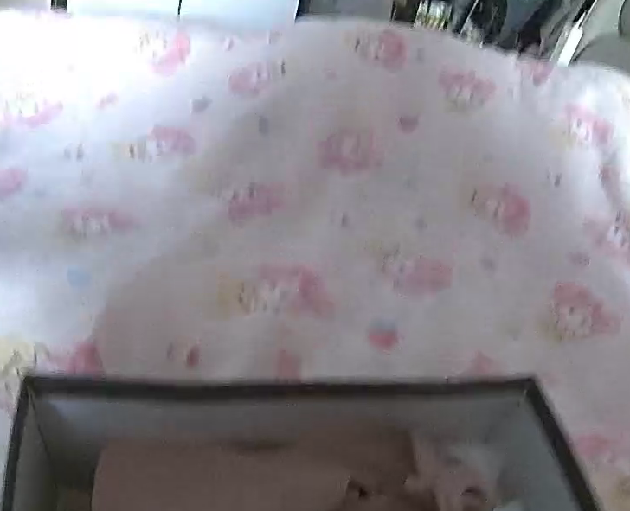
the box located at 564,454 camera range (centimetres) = 27
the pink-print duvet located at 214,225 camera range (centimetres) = 53
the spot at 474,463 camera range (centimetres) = 30
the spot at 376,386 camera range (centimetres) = 28
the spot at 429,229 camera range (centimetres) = 62
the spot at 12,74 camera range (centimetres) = 64
